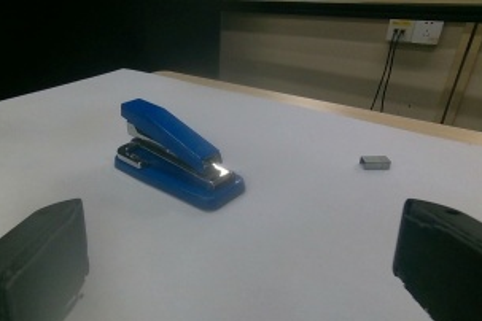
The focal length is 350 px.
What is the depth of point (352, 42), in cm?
133.0
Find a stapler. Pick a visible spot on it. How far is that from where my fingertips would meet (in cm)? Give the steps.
Where the fingertips would meet: pixel (235, 210), depth ~ 11.2 cm
Stapler: pixel (169, 158), depth ~ 30.4 cm
Forward = object depth - fingertip depth = 30.4 - 11.2 = 19.2 cm
Right of the fingertips ~ -4.3 cm
Down from the fingertips ~ -3.5 cm
Total distance = sqrt(forward**2 + right**2 + down**2) = sqrt(19.2**2 + (-4.3)**2 + (-3.5)**2) = 20.0 cm
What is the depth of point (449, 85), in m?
1.24
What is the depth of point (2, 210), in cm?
28.5
